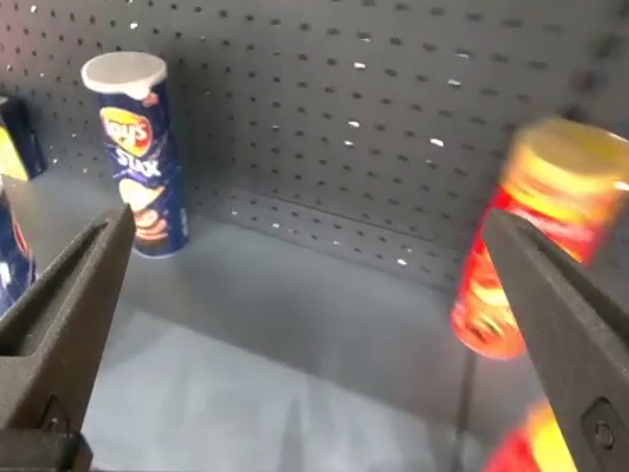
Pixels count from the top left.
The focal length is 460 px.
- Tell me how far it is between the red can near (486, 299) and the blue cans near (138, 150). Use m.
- ~0.338 meters
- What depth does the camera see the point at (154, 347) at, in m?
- That's 0.427 meters.
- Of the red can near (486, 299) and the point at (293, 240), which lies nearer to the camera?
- The red can near (486, 299) sits closer.
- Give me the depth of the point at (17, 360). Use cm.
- About 7.1 centimeters from the camera.
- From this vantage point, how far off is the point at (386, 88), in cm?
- It's about 38.8 centimeters away.
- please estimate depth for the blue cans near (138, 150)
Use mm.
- Roughly 404 millimeters from the viewpoint.
